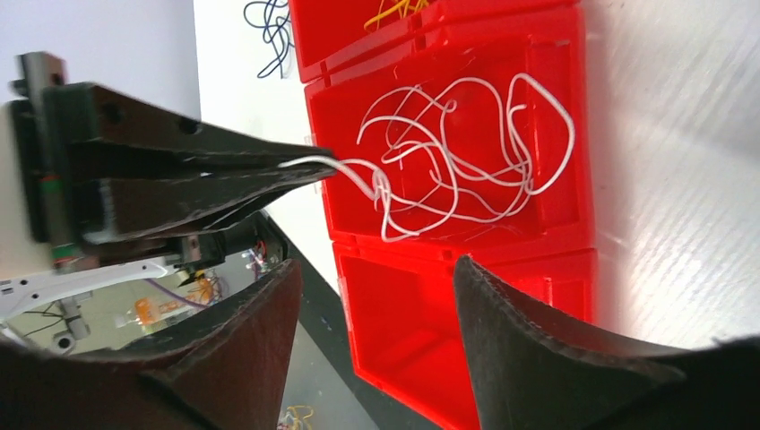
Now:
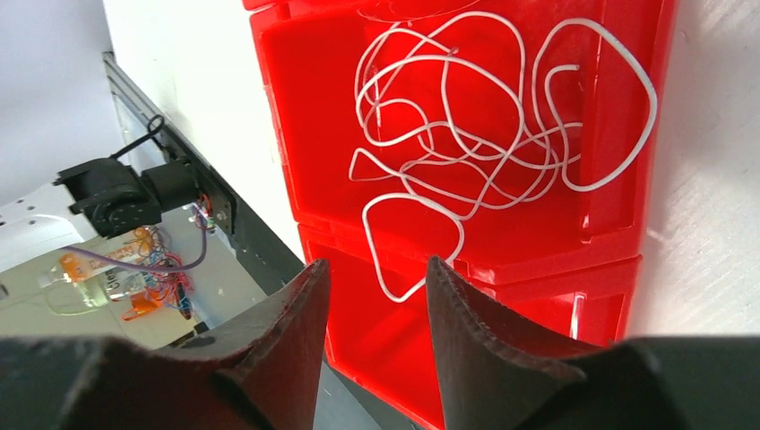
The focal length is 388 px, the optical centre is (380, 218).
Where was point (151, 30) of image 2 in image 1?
[231, 109]
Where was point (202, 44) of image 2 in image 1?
[269, 116]
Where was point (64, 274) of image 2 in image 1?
[137, 316]
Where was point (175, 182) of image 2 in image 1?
[239, 230]
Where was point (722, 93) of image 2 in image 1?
[638, 121]
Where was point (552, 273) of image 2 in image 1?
[518, 259]
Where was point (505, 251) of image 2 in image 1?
[482, 243]
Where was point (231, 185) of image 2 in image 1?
[284, 231]
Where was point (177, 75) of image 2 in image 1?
hidden
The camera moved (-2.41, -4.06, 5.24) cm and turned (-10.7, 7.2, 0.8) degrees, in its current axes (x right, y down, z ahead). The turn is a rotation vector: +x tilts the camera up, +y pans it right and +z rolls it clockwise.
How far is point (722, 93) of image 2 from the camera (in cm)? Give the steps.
In image 1: (638, 121)
Lens distortion: small
Corrected for the turn = (638, 121) rotated by (10.7, -7.2, -0.8) degrees = (585, 46)
Parallax in x = 585 - 722 = -137 px
Pixels from centre = 585 - 380 = 205 px
Depth = (focal length × move right - pixels from centre × move ahead) / parallax = (388 × (-2.41) - 205 × 5.24) / (-137) = (-935.08 - 1074.2) / (-137) = -2009.28 / (-137) = 14.7 cm
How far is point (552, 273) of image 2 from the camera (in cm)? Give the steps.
In image 1: (518, 259)
Lens distortion: small
Corrected for the turn = (518, 259) rotated by (10.7, -7.2, -0.8) degrees = (465, 185)
Parallax in y = 185 - 273 = -88 px
Pixels from centre = 185 - 218 = -33 px
Depth = (focal length × move down - pixels from centre × move ahead) / parallax = (388 × (-4.06) - (-33) × 5.24) / (-88) = (-1575.28 - (-172.92)) / (-88) = -1402.36 / (-88) = 15.9 cm
